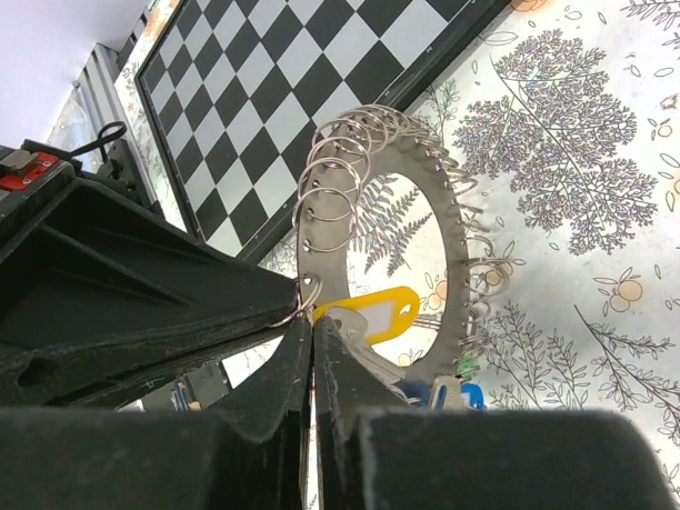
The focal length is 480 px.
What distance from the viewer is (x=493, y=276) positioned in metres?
0.28

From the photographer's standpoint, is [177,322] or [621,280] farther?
[621,280]

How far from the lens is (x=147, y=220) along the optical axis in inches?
6.06

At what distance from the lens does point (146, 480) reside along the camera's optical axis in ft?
0.10

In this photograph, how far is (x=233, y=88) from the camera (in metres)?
0.42

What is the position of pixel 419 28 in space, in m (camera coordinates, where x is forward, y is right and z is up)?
(0.307, 0.049, 0.143)

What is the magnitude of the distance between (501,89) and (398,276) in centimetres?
12.8

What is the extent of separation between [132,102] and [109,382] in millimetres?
536

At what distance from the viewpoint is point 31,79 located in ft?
2.23

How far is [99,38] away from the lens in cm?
68.4

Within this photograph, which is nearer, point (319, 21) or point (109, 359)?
point (109, 359)

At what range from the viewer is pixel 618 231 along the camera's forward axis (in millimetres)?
240

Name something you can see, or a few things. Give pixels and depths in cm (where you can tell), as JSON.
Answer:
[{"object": "yellow-tagged key", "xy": [372, 318], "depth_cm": 17.9}, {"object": "keyring", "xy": [375, 232]}]

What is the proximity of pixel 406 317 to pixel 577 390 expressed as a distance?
0.11m

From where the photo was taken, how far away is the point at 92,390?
127mm

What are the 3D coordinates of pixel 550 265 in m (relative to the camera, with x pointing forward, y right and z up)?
(0.257, 0.110, -0.005)

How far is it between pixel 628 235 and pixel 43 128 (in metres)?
0.81

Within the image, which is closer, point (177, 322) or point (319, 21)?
point (177, 322)
